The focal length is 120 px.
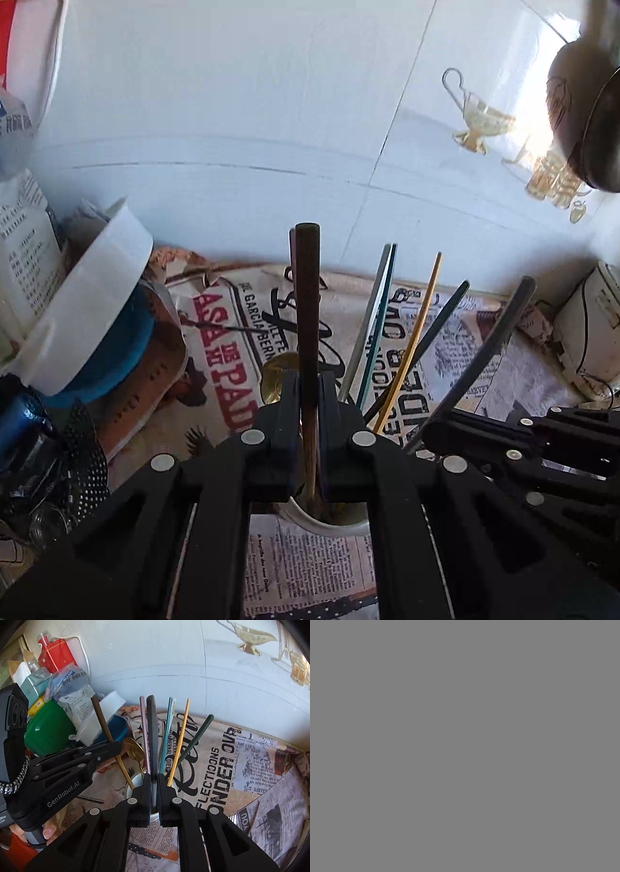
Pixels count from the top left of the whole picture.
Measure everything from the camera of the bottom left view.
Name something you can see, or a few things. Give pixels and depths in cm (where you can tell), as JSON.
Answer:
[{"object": "red tin", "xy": [56, 655]}, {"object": "green container", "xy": [48, 732]}, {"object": "dark grey handle", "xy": [153, 736]}, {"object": "gold spoon", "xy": [133, 748], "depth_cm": 19.3}, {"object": "newspaper-print cloth", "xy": [252, 767], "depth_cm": 23.7}]

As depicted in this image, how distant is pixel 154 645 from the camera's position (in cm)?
19.7

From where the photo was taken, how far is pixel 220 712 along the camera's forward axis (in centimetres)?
27.5

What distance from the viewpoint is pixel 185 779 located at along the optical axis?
11.01 inches

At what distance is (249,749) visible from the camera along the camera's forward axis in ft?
0.88

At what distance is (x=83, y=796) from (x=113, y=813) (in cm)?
33.6

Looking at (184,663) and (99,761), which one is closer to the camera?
(99,761)

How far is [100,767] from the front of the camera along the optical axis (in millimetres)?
328

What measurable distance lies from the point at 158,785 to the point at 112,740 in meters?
0.08

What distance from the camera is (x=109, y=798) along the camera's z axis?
0.30 m

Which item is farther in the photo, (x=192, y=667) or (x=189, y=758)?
(x=189, y=758)

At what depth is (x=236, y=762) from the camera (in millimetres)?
261

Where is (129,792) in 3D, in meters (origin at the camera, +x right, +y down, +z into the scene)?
(-0.039, 0.078, 0.201)

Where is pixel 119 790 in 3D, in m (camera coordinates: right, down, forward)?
(-0.087, 0.115, 0.305)

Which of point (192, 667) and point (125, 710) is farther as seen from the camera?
point (125, 710)

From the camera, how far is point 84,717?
277mm

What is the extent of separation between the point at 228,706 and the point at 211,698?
5.0 cm

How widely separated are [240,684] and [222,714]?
0.10m
